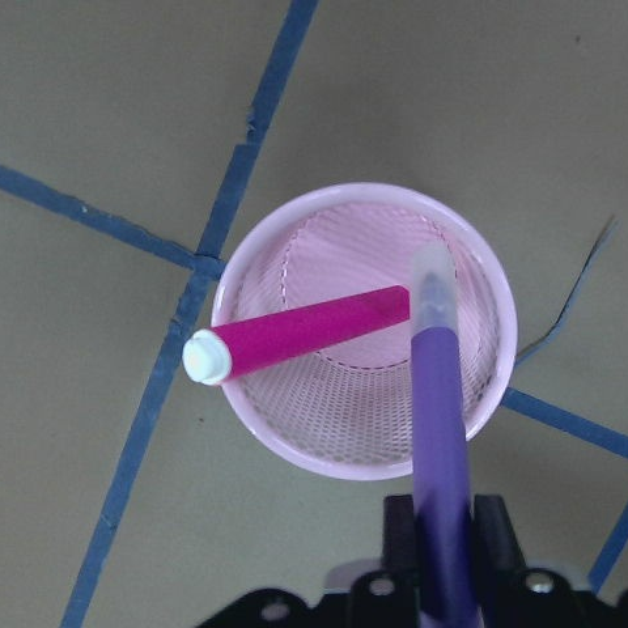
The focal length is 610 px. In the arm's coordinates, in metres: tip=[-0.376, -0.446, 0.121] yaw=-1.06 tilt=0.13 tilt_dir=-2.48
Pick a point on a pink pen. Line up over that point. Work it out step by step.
Pink pen: pixel (233, 349)
Where the gripper would land: (442, 533)
Error right in the picture ~ -0.055 m
Error up in the picture ~ 0.048 m
Picture right, in the arm's axes = (cos(yaw), sin(yaw)) = (cos(-1.06), sin(-1.06)) = (0.489, -0.872)
Picture up, in the arm's axes = (-sin(yaw), cos(yaw)) = (0.872, 0.489)
Move = error right * picture right + error up * picture up = -0.055 * (0.489, -0.872) + 0.048 * (0.872, 0.489) = (0.015, 0.071) m
Target = tip + move = (-0.376, -0.446) + (0.015, 0.071) = (-0.361, -0.375) m
Distance to move = sqrt(0.015**2 + 0.071**2) = 0.073 m
Already lined up (within 0.02 m)? 0.073 >= 0.02, so no
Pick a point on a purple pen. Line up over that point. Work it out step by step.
Purple pen: pixel (440, 457)
Where the gripper would land: (442, 533)
Error right in the picture ~ -0.001 m
Error up in the picture ~ 0.021 m
Picture right, in the arm's axes = (cos(yaw), sin(yaw)) = (cos(-1.06), sin(-1.06)) = (0.489, -0.872)
Picture up, in the arm's axes = (-sin(yaw), cos(yaw)) = (0.872, 0.489)
Move = error right * picture right + error up * picture up = -0.001 * (0.489, -0.872) + 0.021 * (0.872, 0.489) = (0.018, 0.011) m
Target = tip + move = (-0.376, -0.446) + (0.018, 0.011) = (-0.358, -0.435) m
Distance to move = sqrt(0.018**2 + 0.011**2) = 0.021 m
Already lined up (within 0.02 m)? 0.021 >= 0.02, so no
